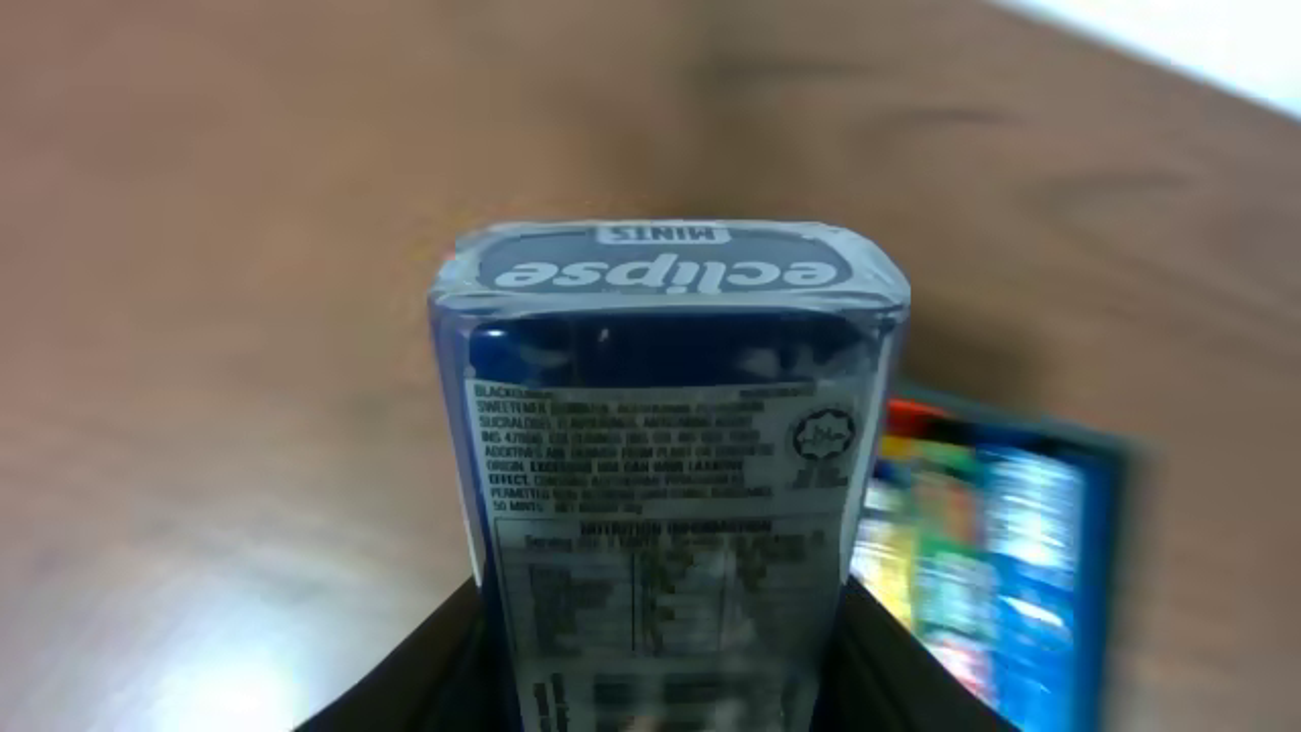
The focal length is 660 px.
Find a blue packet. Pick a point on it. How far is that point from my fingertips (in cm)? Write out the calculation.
Where the fingertips would meet: at (648, 601), depth ≈ 9.5 cm
Blue packet: at (665, 348), depth ≈ 6.2 cm
Forward = object depth − fingertip depth = 6.2 − 9.5 = -3.3 cm
Right of the fingertips ≈ 0.2 cm
Down from the fingertips ≈ -3.5 cm
Distance = √(forward² + right² + down²) = √((-3.3)² + 0.2² + (-3.5)²) = 4.8 cm
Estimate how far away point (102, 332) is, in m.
0.239
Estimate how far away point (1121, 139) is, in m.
0.372
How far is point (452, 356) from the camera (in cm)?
6.3
